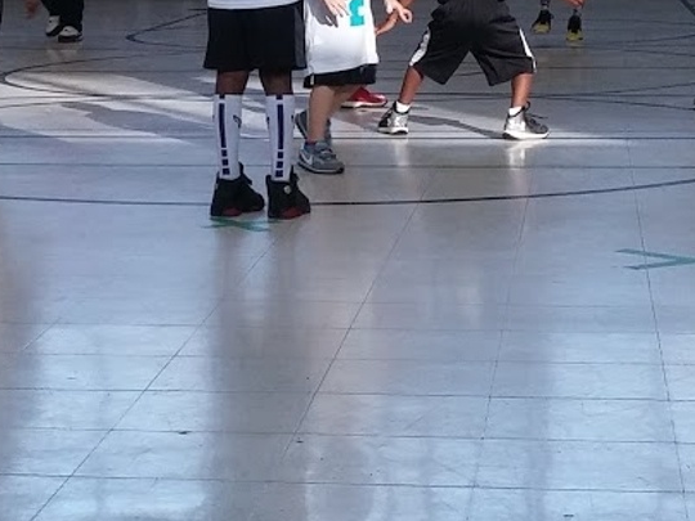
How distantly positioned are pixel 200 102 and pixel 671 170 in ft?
11.5

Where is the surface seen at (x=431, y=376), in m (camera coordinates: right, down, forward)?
(0.21, 0.29, 4.74)

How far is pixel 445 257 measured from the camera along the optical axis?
6201mm

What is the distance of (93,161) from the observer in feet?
27.6

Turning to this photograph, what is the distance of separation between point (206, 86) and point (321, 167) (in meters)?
3.72

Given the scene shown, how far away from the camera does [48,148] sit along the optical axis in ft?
29.1

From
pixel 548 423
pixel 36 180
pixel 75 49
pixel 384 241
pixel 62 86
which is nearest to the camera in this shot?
pixel 548 423

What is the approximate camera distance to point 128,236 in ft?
21.7

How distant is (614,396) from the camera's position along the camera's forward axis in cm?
453

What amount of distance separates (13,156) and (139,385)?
415 centimetres

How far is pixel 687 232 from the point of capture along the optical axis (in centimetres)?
660

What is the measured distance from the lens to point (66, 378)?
473 cm

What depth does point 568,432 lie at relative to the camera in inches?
166

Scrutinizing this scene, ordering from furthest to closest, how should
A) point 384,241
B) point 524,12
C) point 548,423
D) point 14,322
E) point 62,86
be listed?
point 524,12, point 62,86, point 384,241, point 14,322, point 548,423

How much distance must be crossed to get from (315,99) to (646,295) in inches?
104

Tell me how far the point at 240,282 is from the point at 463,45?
3342mm

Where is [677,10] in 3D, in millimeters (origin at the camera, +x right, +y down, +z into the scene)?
(3010, -2280, 17502)

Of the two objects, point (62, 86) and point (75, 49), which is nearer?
point (62, 86)

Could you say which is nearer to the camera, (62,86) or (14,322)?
(14,322)

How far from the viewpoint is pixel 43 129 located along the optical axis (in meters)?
9.56

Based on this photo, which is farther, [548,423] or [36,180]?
[36,180]

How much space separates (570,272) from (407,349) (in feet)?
3.65

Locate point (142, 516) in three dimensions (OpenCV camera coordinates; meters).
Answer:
(-0.40, 0.50, 3.67)
